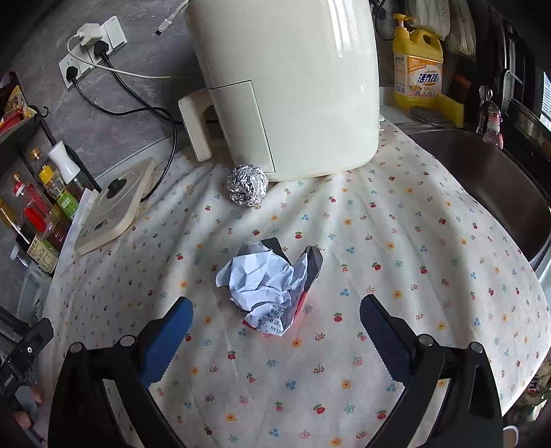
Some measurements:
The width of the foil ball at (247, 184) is 5 cm.
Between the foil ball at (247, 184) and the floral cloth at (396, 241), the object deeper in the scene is the foil ball.
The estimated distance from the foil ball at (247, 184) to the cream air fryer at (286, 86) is 11 cm.
